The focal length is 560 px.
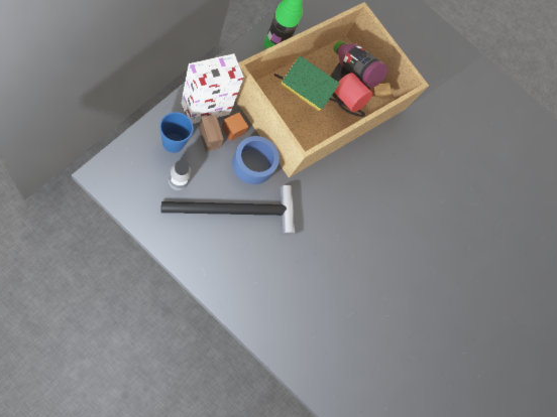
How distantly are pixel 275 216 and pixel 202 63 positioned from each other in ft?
1.223

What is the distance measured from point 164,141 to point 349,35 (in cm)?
59.2

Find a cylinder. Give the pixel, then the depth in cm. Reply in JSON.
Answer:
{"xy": [353, 92], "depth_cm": 128.8}

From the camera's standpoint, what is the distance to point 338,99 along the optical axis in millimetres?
1400

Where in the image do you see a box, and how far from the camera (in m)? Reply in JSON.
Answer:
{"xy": [211, 88], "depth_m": 1.153}

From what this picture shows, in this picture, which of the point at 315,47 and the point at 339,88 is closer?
the point at 339,88

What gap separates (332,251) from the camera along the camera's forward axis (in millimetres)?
1281

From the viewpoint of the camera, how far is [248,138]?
126.1cm

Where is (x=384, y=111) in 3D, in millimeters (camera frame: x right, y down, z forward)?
(242, -222, 1291)

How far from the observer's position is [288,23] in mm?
1288

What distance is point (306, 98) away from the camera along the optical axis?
1267 millimetres

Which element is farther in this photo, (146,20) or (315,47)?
(146,20)

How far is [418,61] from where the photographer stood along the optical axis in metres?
1.512

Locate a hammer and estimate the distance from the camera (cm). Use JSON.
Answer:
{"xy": [240, 209], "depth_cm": 122.9}

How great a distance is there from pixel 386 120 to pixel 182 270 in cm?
64.4

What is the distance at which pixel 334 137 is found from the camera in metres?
1.234

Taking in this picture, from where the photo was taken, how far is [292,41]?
1.284 metres

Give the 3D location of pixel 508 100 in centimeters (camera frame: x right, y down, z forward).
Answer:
(61.8, -29.3, 154.7)

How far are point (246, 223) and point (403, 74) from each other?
0.535m

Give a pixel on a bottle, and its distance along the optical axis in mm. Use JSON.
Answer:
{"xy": [180, 175], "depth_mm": 1164}

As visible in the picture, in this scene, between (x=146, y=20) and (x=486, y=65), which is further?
(x=146, y=20)
